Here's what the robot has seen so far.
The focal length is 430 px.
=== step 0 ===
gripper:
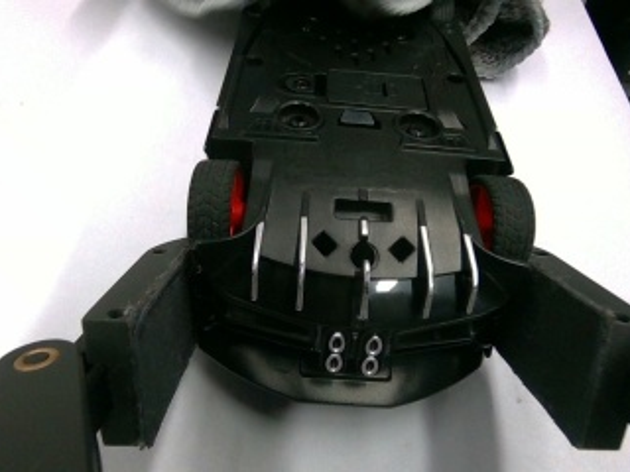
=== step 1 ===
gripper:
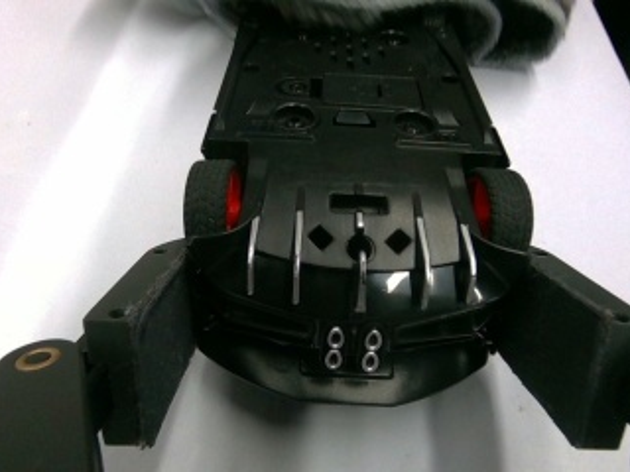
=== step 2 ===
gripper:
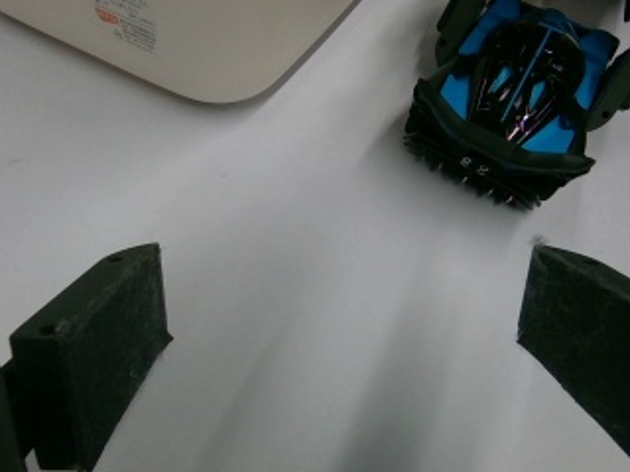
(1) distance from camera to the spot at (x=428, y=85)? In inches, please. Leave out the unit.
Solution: 6.4
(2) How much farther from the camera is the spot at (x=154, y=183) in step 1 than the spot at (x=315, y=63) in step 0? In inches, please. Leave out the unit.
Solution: 1.3
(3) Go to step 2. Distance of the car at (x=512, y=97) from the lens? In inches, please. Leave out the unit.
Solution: 6.7
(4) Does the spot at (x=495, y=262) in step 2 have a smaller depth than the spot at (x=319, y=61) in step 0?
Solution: no
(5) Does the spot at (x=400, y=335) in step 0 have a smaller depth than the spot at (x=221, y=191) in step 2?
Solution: yes
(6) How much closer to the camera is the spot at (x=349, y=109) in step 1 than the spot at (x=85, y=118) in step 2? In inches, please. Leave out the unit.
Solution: 3.4
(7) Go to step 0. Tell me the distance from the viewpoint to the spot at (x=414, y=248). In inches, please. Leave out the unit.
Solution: 2.9
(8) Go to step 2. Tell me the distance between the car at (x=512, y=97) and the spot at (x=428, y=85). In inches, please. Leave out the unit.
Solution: 1.4
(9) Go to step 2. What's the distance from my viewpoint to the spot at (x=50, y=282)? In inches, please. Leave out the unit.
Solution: 5.5
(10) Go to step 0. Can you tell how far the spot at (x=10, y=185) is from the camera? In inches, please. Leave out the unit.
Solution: 5.0
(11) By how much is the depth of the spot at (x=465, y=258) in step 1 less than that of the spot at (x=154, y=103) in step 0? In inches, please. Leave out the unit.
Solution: 3.0
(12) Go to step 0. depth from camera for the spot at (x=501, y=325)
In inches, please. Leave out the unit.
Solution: 3.4
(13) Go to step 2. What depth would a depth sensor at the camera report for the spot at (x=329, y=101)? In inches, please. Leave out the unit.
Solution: 7.9
